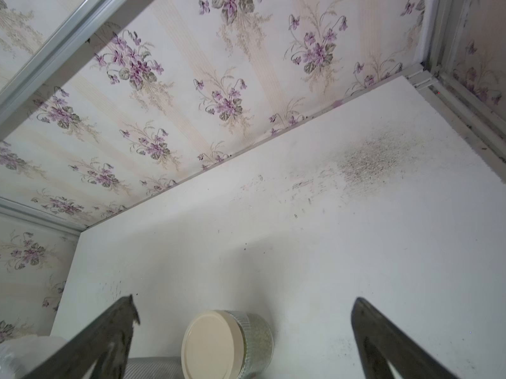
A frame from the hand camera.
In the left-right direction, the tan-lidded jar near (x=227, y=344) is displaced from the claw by 17 mm to the left.
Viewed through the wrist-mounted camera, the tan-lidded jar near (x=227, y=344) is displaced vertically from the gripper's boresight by 174 mm down.
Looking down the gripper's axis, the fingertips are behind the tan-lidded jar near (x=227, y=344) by 82 mm.
